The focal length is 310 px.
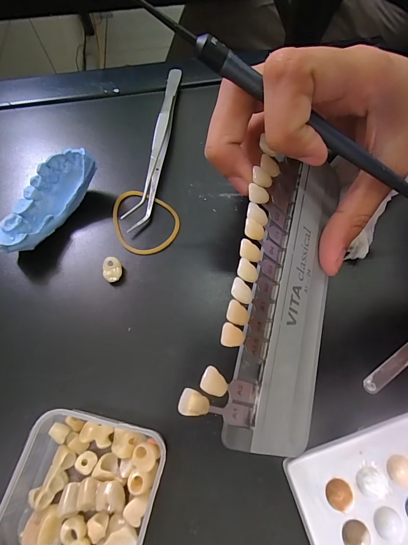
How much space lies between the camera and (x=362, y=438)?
0.128 meters

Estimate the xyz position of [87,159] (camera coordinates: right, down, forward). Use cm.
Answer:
(-6.5, -6.3, 16.9)

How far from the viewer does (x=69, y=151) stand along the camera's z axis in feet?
0.556

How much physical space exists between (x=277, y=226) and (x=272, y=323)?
0.145 ft

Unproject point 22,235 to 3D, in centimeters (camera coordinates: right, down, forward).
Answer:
(-9.7, -2.0, 16.3)

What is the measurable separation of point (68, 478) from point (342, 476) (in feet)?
0.370

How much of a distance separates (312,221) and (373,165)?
36mm

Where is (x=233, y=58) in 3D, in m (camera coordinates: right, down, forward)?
(0.011, -0.078, 0.108)

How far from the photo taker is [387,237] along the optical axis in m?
0.206

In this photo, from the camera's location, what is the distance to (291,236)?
142 millimetres

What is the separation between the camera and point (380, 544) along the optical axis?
0.115 m

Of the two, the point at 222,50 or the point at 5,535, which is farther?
the point at 5,535

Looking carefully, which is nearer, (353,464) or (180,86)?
(353,464)

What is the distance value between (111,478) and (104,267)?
0.098 metres

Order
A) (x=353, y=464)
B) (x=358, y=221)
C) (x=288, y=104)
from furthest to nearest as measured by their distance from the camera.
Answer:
(x=358, y=221) > (x=353, y=464) > (x=288, y=104)

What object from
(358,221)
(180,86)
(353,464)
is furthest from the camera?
(180,86)

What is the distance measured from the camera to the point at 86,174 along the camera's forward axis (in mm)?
174

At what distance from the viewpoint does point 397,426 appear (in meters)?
0.130

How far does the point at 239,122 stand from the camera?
0.400ft

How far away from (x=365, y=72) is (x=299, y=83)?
0.033 meters

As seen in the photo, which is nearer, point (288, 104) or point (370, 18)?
point (288, 104)

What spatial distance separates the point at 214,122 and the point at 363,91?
59 mm

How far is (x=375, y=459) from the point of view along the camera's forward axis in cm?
12.5
